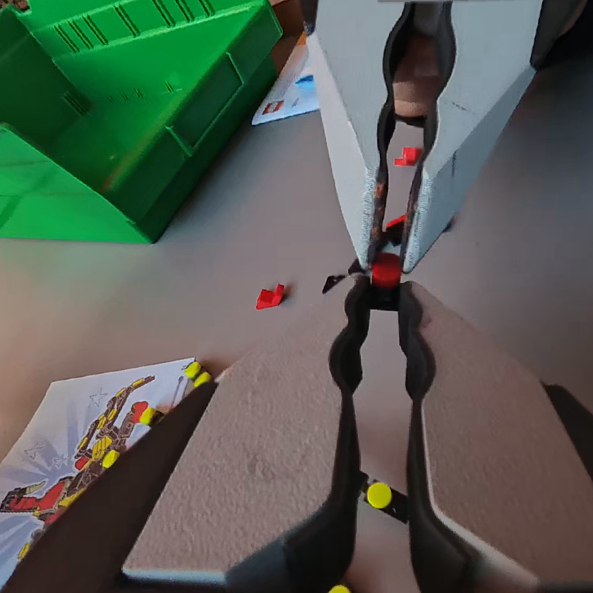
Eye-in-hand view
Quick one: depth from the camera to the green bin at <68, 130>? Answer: 599mm
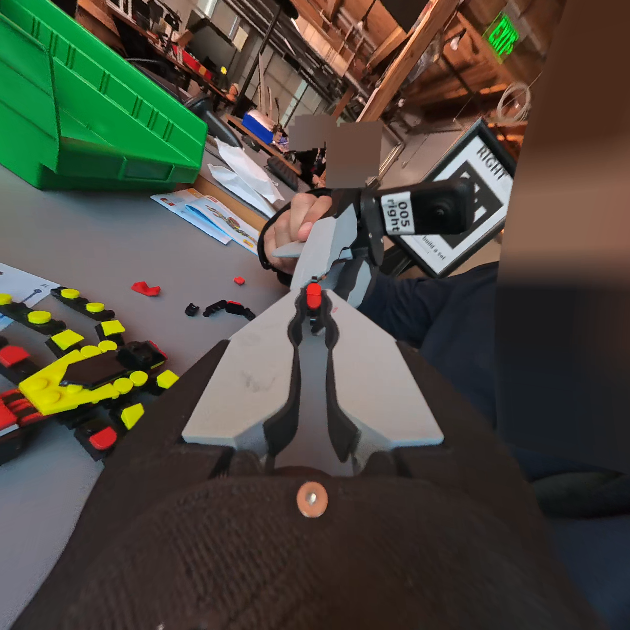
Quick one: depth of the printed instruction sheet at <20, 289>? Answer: 152mm
